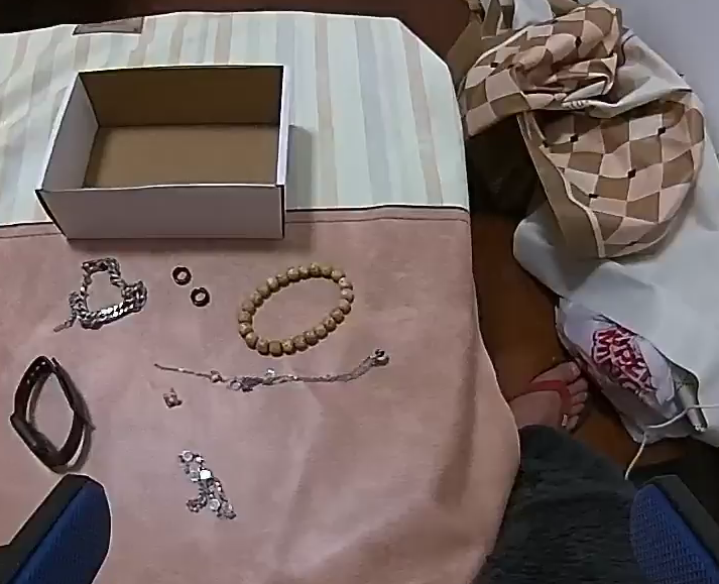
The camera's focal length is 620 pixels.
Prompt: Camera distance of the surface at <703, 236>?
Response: Somewhere near 809 mm.

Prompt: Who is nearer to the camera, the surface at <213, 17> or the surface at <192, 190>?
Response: The surface at <192, 190> is nearer.

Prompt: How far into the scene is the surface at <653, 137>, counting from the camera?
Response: I'd estimate 806 mm.

